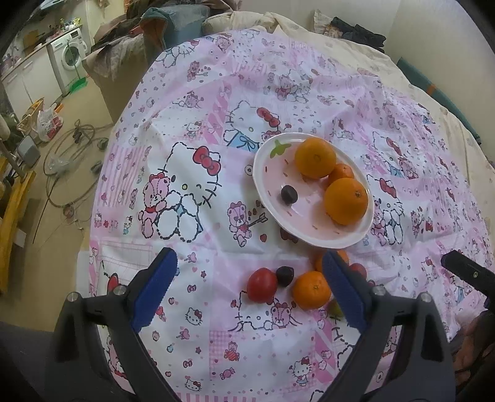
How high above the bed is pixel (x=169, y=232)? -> Approx. 0.0 cm.
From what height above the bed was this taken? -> Approx. 20.2 cm.
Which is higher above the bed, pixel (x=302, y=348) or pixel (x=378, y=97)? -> Pixel (x=378, y=97).
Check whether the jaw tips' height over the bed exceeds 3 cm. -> Yes.
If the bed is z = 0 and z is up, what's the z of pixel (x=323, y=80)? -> Approx. 2.2 cm.
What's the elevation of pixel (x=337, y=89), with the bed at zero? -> Approx. 1.8 cm.
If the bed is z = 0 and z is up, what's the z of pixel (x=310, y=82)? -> Approx. 1.6 cm.
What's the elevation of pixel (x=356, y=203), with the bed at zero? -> Approx. 3.5 cm.
